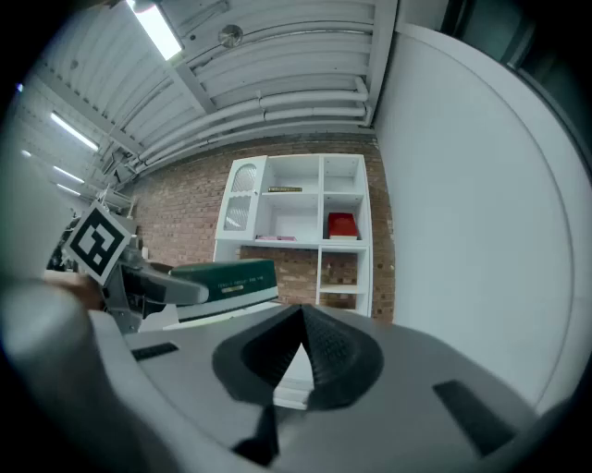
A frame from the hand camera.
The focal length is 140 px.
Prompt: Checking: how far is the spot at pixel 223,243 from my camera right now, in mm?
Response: 941 mm.

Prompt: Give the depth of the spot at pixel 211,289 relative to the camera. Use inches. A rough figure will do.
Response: 6 in.

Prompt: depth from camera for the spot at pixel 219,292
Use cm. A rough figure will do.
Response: 17 cm.

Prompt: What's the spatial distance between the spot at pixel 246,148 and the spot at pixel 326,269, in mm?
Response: 1617 mm.

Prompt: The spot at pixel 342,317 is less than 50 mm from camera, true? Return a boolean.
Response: False

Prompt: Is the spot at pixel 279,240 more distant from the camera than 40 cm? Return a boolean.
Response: True

